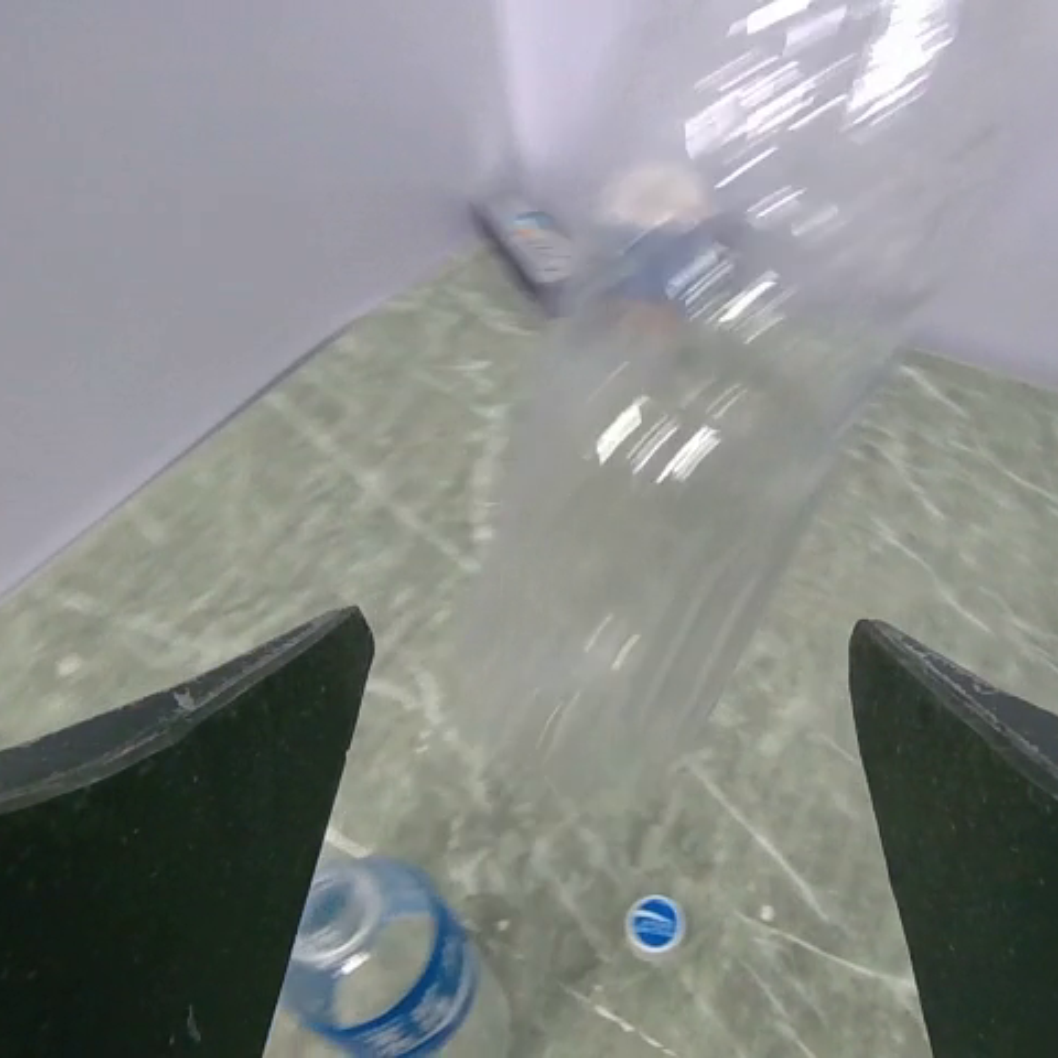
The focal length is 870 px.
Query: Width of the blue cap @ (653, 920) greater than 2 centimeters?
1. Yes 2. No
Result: 1
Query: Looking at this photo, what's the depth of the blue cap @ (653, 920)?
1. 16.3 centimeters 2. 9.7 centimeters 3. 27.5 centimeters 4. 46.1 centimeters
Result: 4
